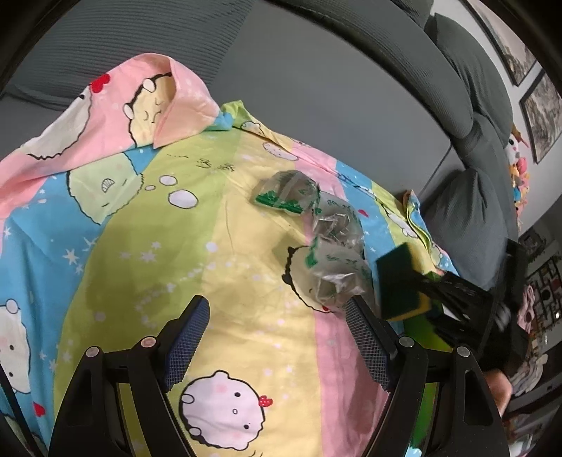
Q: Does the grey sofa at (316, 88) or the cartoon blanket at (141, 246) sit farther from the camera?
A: The grey sofa.
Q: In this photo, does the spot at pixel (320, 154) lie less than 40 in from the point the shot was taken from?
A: Yes.
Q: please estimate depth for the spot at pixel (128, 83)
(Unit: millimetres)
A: ~180 mm.
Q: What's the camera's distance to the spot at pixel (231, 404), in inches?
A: ~5.4 in.
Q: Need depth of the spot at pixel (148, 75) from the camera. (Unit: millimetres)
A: ~200 mm.
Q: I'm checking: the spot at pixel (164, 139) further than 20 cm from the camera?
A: Yes.
